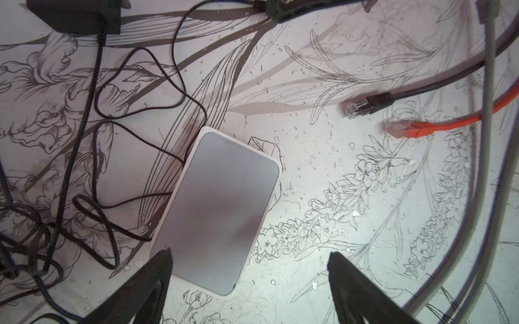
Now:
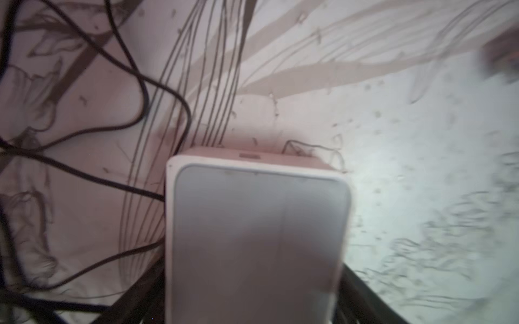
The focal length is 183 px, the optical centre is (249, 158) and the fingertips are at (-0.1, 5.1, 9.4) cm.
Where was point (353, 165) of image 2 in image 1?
[285, 153]
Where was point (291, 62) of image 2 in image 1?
[254, 100]
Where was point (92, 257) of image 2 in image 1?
[123, 197]
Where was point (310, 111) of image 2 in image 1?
[262, 123]
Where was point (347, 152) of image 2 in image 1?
[281, 145]
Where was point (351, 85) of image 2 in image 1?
[282, 113]
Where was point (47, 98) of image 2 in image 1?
[126, 101]
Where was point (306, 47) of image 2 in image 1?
[261, 94]
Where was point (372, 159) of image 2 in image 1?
[295, 151]
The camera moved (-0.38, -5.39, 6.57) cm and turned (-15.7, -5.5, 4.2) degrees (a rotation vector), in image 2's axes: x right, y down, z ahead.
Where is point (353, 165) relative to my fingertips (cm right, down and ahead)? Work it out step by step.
Match in image 1: (285, 153)
Lens distortion: small
Without the rotation = (285, 153) rotated by (15.7, 5.5, -4.2) degrees = (304, 97)
Parallax in y = 97 - 165 = -68 px
Pixels from centre = 97 - 158 = -61 px
Depth = (focal length * move down - pixels from centre * move ahead) / parallax = (183 * (-5.39) - (-61) * 6.57) / (-68) = (-986.37 - (-400.77)) / (-68) = -585.6 / (-68) = 8.6 cm
Right of the camera = (x - centre x) * depth / focal length = (353 - 249) * 8.6 / 183 = 4.9 cm
Down from the camera = (y - centre y) * depth / focal length = (165 - 158) * 8.6 / 183 = 0.3 cm
From the fingertips = (right, down, depth) - fingertips = (4.9, 0.3, 8.6) - (-0.1, 5.1, 9.4) = (5.0, -4.8, -0.8) cm
Between the fingers? no
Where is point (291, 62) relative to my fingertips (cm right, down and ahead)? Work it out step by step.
Match in image 1: (254, 100)
Lens distortion: small, but non-square pixels can throw off triangulation
Depth by eye ~ 7.8 cm
Right of the camera ~ 1.8 cm
Down from the camera ~ -3.8 cm
From the fingertips = (right, down, depth) - fingertips = (1.8, -3.8, 7.8) - (-0.1, 5.1, 9.4) = (1.9, -8.9, -1.6) cm
Between the fingers? no
